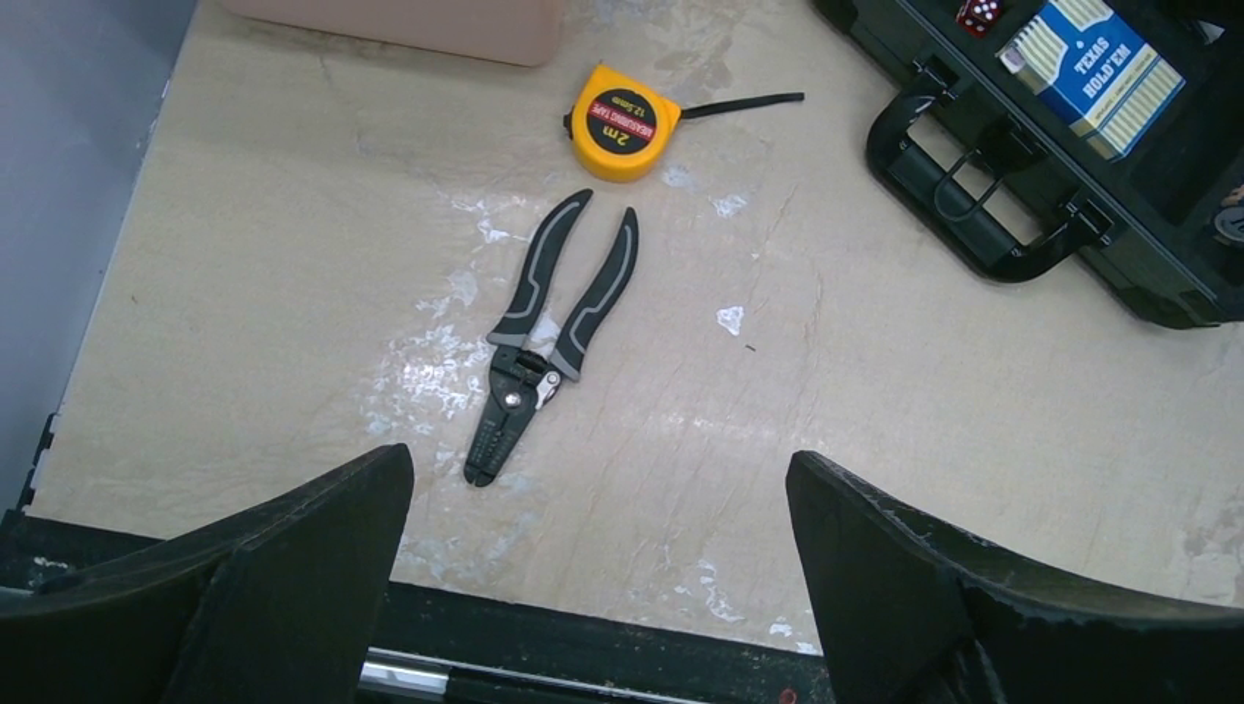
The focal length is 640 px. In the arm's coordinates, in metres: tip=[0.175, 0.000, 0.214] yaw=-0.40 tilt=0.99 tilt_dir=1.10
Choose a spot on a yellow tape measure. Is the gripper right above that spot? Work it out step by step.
Yellow tape measure: pixel (619, 123)
Spot straight below the gripper: (572, 453)
Offset right in the picture ≈ 0.023 m
Offset up in the picture ≈ 0.185 m
Picture right, in the arm's axes = (cos(yaw), sin(yaw)) = (cos(-0.40), sin(-0.40)) = (0.921, -0.389)
Picture up, in the arm's axes = (-sin(yaw), cos(yaw)) = (0.389, 0.921)
Move = offset right × picture right + offset up × picture up = 0.023 × (0.921, -0.389) + 0.185 × (0.389, 0.921) = (0.093, 0.161) m
Goal = tip + move = (0.175, 0.000) + (0.093, 0.161) = (0.268, 0.161) m
Distance to move = √(0.093² + 0.161²) = 0.186 m
Lined up (within 0.02 m)? 0.186 ≥ 0.02, so no
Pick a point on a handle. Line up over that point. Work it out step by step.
Handle: pixel (593, 307)
Spot straight below the gripper: (572, 453)
Offset right in the picture ≈ 0.009 m
Offset up in the picture ≈ 0.081 m
Picture right, in the arm's axes = (cos(yaw), sin(yaw)) = (cos(-0.40), sin(-0.40)) = (0.921, -0.389)
Picture up, in the arm's axes = (-sin(yaw), cos(yaw)) = (0.389, 0.921)
Move = offset right × picture right + offset up × picture up = 0.009 × (0.921, -0.389) + 0.081 × (0.389, 0.921) = (0.040, 0.071) m
Goal = tip + move = (0.175, 0.000) + (0.040, 0.071) = (0.215, 0.071) m
Distance to move = √(0.040² + 0.071²) = 0.081 m
Lined up before moving (within 0.02 m)? 0.081 ≥ 0.02, so no
